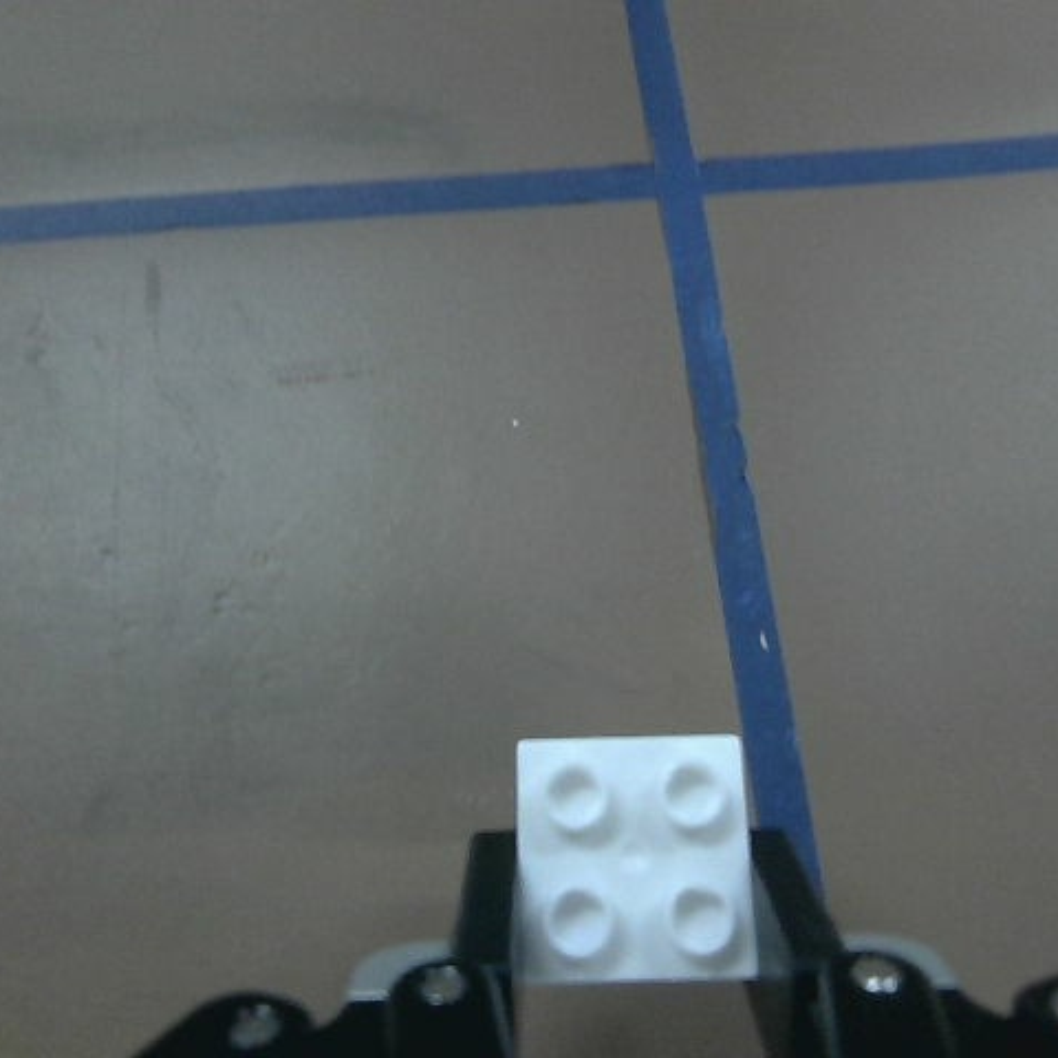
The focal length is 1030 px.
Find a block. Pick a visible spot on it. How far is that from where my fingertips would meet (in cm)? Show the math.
Where the fingertips would meet: pixel (628, 898), depth ≈ 16.0 cm
Block: pixel (629, 825), depth ≈ 13.8 cm
Forward = object depth - fingertip depth = 13.8 - 16.0 = -2.2 cm
Right of the fingertips ≈ -0.2 cm
Down from the fingertips ≈ -1.8 cm
Total distance = √(forward² + right² + down²) = √((-2.2)² + (-0.2)² + (-1.8)²) = 2.8 cm
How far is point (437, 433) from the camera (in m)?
0.215
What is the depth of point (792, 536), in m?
0.207
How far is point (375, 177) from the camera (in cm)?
23.9
